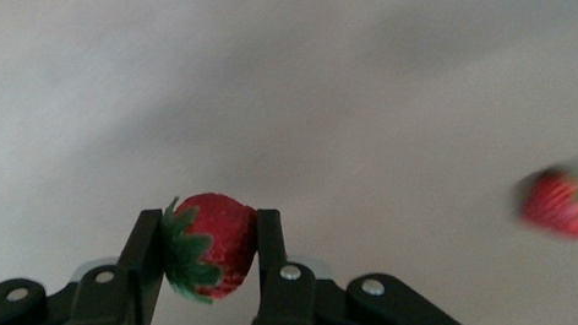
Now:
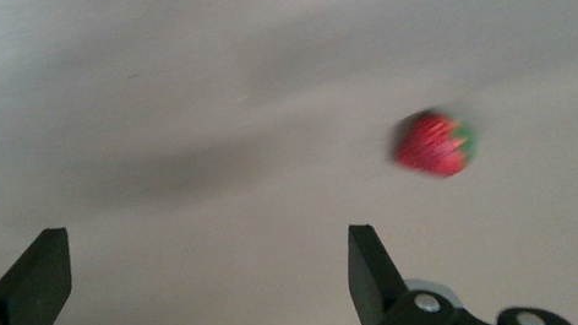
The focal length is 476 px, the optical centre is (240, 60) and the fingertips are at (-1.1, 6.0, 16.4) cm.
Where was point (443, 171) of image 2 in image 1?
[574, 232]
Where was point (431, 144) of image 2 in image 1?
[556, 206]
